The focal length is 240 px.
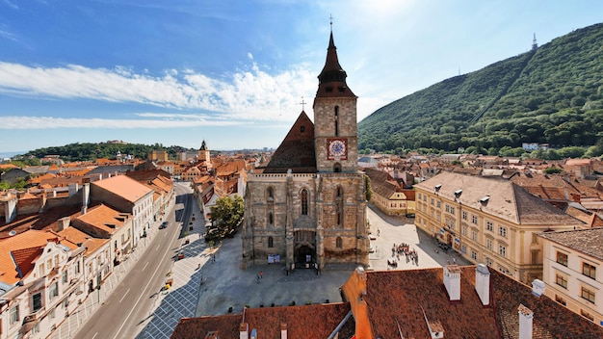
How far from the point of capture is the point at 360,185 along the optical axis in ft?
112

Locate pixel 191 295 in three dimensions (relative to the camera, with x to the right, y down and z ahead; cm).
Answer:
(-1323, 1508, 2902)

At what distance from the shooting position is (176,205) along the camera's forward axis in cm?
7275

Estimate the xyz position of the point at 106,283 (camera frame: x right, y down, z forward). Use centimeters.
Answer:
(-2547, 1490, 3158)

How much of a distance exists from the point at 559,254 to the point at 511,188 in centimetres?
1140

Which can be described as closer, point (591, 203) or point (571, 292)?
point (571, 292)

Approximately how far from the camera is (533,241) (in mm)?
28609

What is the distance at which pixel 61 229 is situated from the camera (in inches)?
1204

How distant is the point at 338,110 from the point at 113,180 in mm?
44161

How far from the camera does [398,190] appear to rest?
59.4 meters

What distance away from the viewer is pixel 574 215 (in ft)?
111

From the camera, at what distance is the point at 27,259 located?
864 inches

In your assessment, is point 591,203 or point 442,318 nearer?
point 442,318

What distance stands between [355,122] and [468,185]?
22137mm

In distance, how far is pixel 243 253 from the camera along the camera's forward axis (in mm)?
34312

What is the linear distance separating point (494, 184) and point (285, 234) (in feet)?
104

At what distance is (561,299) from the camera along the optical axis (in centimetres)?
2370

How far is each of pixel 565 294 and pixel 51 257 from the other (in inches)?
1938

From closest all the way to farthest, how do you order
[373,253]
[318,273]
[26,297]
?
[26,297]
[318,273]
[373,253]

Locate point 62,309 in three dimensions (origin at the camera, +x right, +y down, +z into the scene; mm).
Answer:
(-24201, 14170, 24453)

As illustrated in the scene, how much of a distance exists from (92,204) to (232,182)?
33.5 m

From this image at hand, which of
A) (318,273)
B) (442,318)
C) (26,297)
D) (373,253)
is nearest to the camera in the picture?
(442,318)
